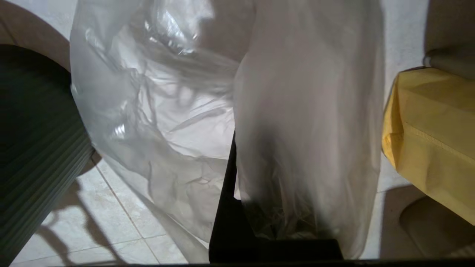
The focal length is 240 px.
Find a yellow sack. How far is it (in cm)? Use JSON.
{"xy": [429, 113], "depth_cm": 28.6}
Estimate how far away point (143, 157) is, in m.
0.34
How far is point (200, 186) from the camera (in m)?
0.37
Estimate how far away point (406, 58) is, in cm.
33.4
